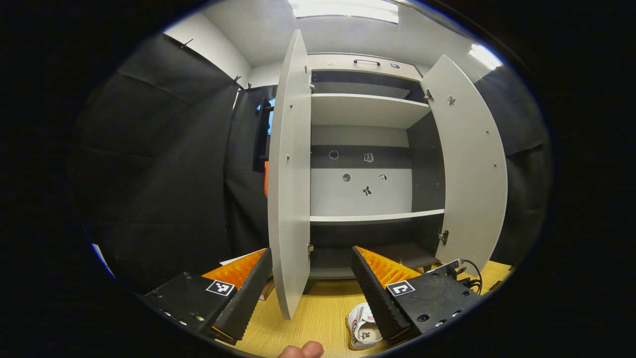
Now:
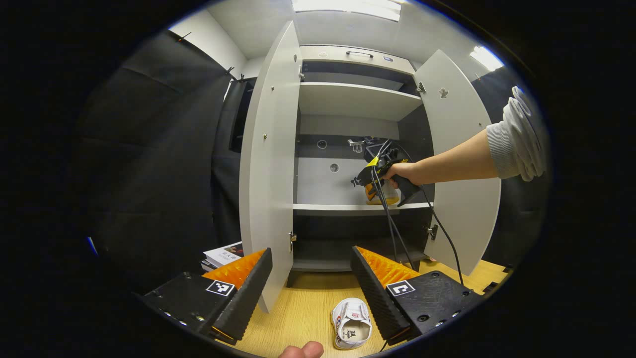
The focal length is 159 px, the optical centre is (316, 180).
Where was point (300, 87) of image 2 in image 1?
[312, 98]
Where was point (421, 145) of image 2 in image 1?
[430, 152]
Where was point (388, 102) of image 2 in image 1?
[397, 111]
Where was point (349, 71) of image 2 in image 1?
[357, 80]
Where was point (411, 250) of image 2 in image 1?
[422, 255]
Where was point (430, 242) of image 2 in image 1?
[441, 247]
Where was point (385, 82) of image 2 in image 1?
[392, 90]
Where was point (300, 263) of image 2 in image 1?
[316, 272]
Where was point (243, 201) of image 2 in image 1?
[272, 219]
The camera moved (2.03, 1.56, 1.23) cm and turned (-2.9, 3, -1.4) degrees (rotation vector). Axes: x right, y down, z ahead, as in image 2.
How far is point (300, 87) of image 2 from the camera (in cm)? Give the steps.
Match in image 1: (312, 98)
Lens distortion: too large to triangulate
Estimated depth ≈ 44.9 cm
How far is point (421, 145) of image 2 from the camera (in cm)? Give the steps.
Match in image 1: (430, 152)
Lens distortion: too large to triangulate
Estimated depth ≈ 48.4 cm
